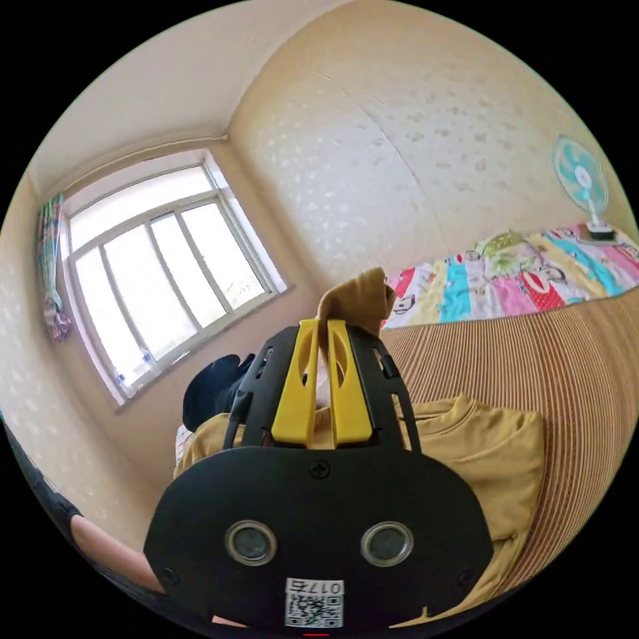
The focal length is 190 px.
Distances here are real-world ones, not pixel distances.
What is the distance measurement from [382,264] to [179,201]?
2473mm

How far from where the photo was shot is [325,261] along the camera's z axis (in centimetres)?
204.9

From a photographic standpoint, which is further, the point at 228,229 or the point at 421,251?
the point at 228,229

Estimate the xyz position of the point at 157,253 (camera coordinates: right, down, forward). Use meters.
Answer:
(-1.738, -0.775, 1.465)

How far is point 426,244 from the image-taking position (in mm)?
1290

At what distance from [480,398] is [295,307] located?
6.666 ft

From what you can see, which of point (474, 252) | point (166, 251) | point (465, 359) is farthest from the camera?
point (166, 251)

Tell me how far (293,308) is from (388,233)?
51.79 inches

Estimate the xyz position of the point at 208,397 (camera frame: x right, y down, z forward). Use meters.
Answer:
(-0.379, 0.243, 0.548)

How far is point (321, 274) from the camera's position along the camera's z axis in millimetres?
2198

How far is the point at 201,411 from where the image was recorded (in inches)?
20.73

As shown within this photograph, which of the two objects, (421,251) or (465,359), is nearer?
(465,359)

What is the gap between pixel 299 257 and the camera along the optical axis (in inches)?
89.07

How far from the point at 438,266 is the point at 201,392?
157.0 centimetres

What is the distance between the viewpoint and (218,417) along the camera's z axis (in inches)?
17.46

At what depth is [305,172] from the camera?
150.4 cm

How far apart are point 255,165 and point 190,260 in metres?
1.440

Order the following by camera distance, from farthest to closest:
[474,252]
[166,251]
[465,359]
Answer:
[166,251]
[474,252]
[465,359]

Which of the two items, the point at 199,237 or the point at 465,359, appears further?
the point at 199,237

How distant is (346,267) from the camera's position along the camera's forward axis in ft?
6.313

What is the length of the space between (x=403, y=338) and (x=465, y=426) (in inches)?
17.72

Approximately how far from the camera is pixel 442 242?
1195mm

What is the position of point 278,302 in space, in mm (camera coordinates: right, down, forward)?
(-469, -272, 2088)
